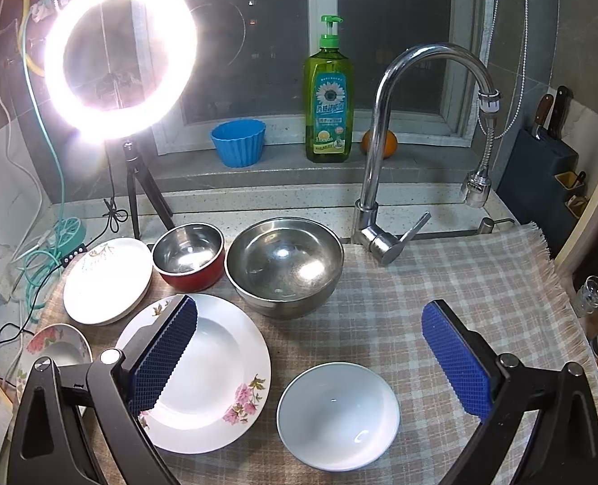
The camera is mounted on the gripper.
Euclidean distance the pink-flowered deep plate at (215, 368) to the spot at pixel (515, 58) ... 761 millimeters
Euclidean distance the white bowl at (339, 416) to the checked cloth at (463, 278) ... 285 millimeters
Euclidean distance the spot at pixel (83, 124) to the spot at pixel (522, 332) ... 748 millimeters
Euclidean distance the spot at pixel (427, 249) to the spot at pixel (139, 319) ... 450 millimeters
